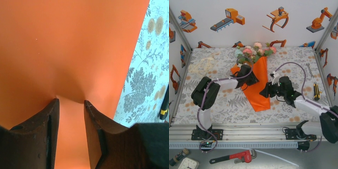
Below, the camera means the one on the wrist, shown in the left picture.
TCP to the paper at 47,46 along tool axis (cm) ... 3
side offset the paper at 47,46 (cm) ... left by 2
